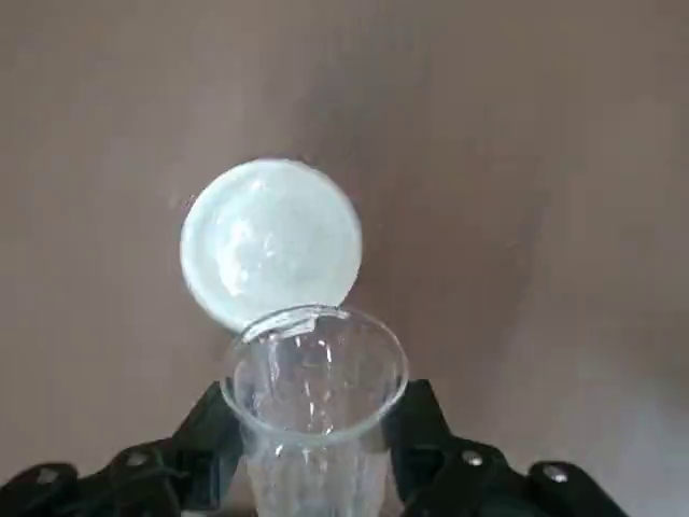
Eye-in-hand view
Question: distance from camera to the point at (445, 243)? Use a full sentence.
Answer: The camera is separated from the point at (445, 243) by 34.5 centimeters.

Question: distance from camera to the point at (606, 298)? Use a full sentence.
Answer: The camera is separated from the point at (606, 298) by 38.0 centimeters.

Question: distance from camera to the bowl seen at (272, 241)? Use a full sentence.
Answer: The camera is separated from the bowl seen at (272, 241) by 30.7 centimeters.

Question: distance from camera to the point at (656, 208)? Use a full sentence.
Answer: The camera is separated from the point at (656, 208) by 37.3 centimeters.

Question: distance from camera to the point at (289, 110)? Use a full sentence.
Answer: The camera is separated from the point at (289, 110) by 30.8 centimeters.

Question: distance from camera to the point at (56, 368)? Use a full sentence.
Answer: The camera is separated from the point at (56, 368) by 31.3 centimeters.

